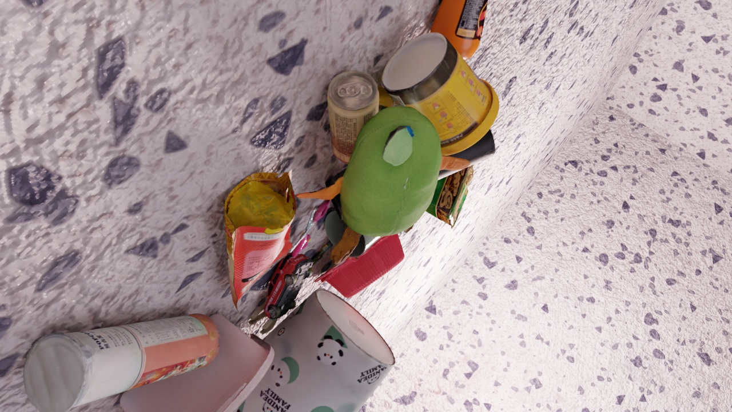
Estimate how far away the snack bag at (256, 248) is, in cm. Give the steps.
Opposite edges: (237, 184), (236, 307)
Physical size parallel to the image plane: about 15.1 cm
Size in pixels = sqrt((237 - 236)^2 + (307 - 184)^2) = 123 px
Focal length: about 520 px
Distance from the camera = focal length * physical size / size in pixels = 520 * 15.1 / 123 = 63.8 cm
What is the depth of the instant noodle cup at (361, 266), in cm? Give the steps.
Opposite edges: (321, 281), (396, 234)
Physical size parallel to the image plane: about 16.3 cm
Size in pixels = sqrt((396 - 321)^2 + (281 - 234)^2) = 89 px
Distance from the camera = focal length * physical size / size in pixels = 520 * 16.3 / 89 = 95.2 cm
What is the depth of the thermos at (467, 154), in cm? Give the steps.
Opposite edges: (325, 185), (493, 139)
Physical size parallel to the image plane: about 24.8 cm
Size in pixels = sqrt((493 - 325)^2 + (185 - 139)^2) = 174 px
Distance from the camera = focal length * physical size / size in pixels = 520 * 24.8 / 174 = 74.1 cm
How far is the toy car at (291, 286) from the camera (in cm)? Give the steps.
Opposite edges: (301, 253), (271, 319)
Physical size parallel to the image plane: about 11.4 cm
Size in pixels = sqrt((301 - 271)^2 + (319 - 253)^2) = 72 px
Distance from the camera = focal length * physical size / size in pixels = 520 * 11.4 / 72 = 82.3 cm
